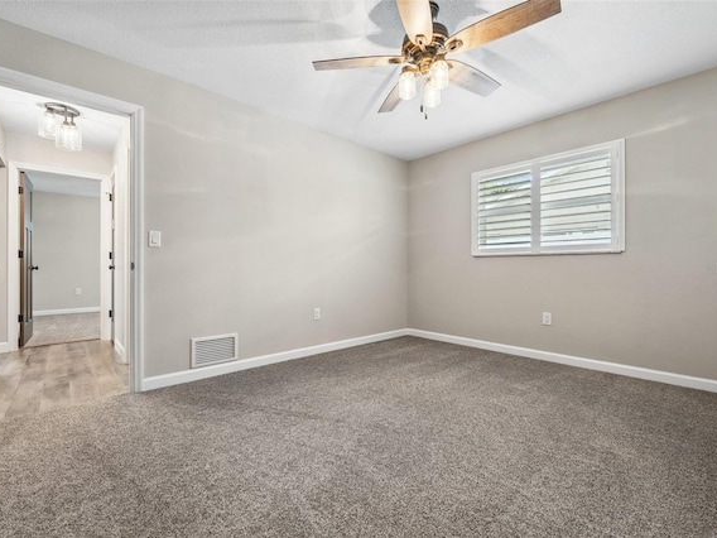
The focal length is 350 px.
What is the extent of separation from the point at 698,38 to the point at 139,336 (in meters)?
4.20

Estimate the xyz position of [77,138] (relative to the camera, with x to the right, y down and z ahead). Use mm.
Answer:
(-2578, -1199, 3168)

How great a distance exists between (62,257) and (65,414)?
21.1 feet

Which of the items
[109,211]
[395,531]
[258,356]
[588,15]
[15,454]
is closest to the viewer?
[395,531]

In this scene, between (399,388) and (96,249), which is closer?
(399,388)

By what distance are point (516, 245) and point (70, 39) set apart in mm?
3982

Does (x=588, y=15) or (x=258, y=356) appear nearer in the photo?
(x=588, y=15)

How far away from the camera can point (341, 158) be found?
3.98 meters

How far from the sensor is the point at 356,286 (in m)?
4.14

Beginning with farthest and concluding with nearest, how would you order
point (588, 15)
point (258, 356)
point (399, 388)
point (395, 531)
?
point (258, 356)
point (399, 388)
point (588, 15)
point (395, 531)

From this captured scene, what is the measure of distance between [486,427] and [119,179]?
13.7 feet

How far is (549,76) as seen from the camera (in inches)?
106

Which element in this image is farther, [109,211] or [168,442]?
[109,211]

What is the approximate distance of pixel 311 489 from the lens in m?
1.43

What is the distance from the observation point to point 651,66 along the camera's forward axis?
2587 millimetres

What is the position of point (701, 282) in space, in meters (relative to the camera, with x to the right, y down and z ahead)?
(2.53, 0.10, 2.69)

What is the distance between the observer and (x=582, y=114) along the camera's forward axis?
3.27 metres

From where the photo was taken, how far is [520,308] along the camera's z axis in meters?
3.69

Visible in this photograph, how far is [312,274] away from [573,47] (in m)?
2.75

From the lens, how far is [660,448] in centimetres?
180

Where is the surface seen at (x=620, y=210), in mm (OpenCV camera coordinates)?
(2184, -492, 3026)

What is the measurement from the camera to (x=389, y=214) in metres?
4.54

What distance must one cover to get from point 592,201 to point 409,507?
303cm
